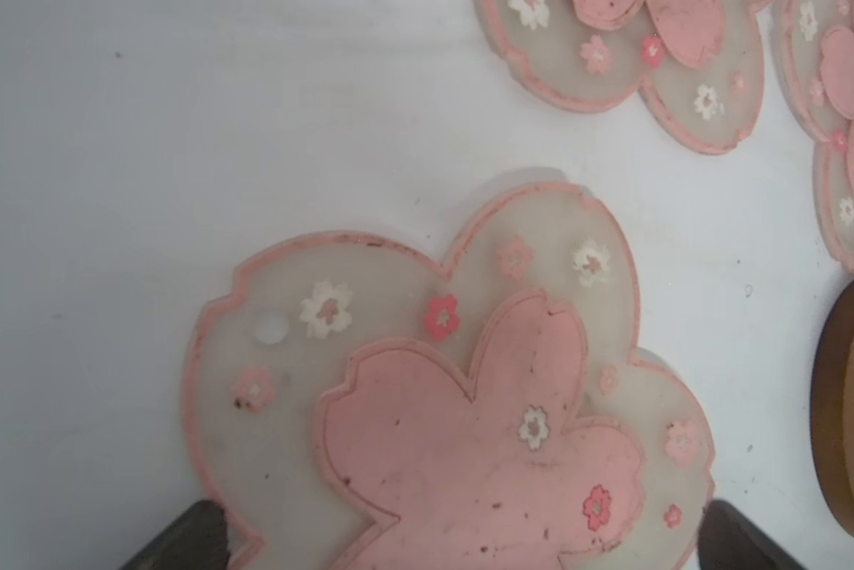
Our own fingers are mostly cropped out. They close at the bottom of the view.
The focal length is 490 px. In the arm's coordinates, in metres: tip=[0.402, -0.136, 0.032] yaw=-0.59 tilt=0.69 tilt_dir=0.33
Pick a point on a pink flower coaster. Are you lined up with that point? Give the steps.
Pink flower coaster: at (452, 461)
Going straight down, the gripper lands at: (412, 492)
Error right in the picture ≈ 0.010 m
Error up in the picture ≈ 0.005 m
Picture right, in the arm's axes = (cos(yaw), sin(yaw)) = (cos(-0.59), sin(-0.59)) = (0.831, -0.556)
Picture up, in the arm's axes = (-sin(yaw), cos(yaw)) = (0.556, 0.831)
Move = error right * picture right + error up * picture up = 0.010 * (0.831, -0.556) + 0.005 * (0.556, 0.831) = (0.011, -0.001) m
Target = tip + move = (0.402, -0.136) + (0.011, -0.001) = (0.413, -0.137) m
Distance to move = sqrt(0.011^2 + (-0.001)^2) = 0.011 m
Lined up (within 0.02 m)? 0.011 < 0.02, so yes
